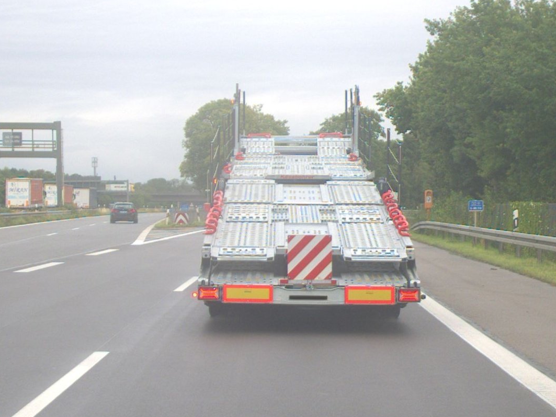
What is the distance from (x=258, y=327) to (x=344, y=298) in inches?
41.8

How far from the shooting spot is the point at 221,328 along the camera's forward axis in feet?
66.0

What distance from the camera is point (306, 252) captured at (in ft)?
63.5

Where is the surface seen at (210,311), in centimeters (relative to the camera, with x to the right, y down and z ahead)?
(-73, 110, 1928)

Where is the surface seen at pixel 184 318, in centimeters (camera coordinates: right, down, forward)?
(-101, 118, 1941)

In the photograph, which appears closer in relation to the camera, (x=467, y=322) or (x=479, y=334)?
(x=479, y=334)

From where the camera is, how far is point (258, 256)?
19680mm

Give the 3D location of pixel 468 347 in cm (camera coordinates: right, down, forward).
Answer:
(193, 139, 1811)

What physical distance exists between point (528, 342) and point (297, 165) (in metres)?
11.2

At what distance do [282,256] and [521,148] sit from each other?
58979 millimetres

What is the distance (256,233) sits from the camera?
2125 centimetres

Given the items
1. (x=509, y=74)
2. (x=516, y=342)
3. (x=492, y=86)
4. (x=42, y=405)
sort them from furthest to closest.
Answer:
(x=492, y=86) → (x=509, y=74) → (x=516, y=342) → (x=42, y=405)

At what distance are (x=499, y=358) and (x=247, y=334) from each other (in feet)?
11.0

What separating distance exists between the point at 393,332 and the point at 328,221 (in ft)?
9.86

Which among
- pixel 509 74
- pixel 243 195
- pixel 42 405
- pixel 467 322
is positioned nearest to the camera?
pixel 42 405

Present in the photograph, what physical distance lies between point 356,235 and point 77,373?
17.2ft

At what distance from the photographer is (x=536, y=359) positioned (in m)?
16.9

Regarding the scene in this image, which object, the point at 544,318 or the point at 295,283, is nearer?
the point at 295,283

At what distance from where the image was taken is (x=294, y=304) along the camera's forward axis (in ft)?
64.1

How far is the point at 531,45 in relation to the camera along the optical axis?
72.1m

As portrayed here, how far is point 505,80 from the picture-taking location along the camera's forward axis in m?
72.1

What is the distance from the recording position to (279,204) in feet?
78.8

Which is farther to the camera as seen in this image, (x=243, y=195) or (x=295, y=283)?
(x=243, y=195)
